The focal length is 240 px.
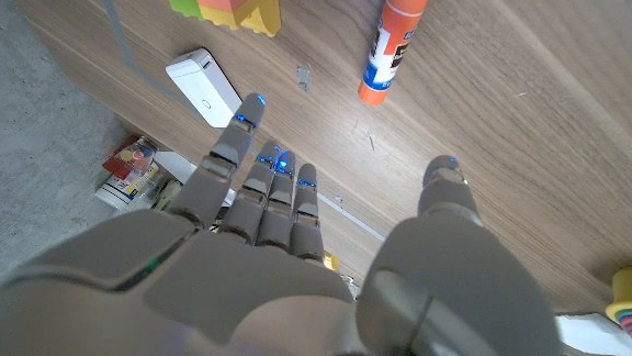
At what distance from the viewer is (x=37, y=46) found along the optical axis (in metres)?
0.51

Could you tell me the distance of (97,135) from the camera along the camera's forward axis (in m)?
0.78

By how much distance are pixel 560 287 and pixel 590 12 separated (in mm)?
377

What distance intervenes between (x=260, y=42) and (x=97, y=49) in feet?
1.19

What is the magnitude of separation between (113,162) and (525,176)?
1088mm

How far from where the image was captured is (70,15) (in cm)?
39.3

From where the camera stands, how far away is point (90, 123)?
2.405 feet

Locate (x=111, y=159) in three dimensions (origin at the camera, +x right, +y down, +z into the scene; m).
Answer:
(-0.701, -0.056, 0.846)

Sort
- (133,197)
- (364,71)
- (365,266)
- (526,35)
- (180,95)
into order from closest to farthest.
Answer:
(526,35)
(364,71)
(180,95)
(365,266)
(133,197)

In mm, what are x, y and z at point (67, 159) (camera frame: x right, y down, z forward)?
(-731, -48, 727)

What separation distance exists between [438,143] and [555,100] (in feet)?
0.31

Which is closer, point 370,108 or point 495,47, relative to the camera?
point 495,47

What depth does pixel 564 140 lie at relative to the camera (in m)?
0.21

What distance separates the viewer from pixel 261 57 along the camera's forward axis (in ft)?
0.94

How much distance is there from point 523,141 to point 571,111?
37 millimetres

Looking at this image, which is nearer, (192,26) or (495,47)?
(495,47)

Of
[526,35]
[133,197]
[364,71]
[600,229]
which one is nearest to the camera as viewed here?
[526,35]

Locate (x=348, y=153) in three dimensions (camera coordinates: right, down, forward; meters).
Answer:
(0.046, -0.032, 0.342)

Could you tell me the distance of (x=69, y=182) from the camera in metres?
0.78

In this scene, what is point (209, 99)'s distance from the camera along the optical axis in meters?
0.34

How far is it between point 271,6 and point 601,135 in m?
0.29

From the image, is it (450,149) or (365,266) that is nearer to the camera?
(450,149)

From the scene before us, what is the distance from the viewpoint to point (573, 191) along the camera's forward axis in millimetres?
236
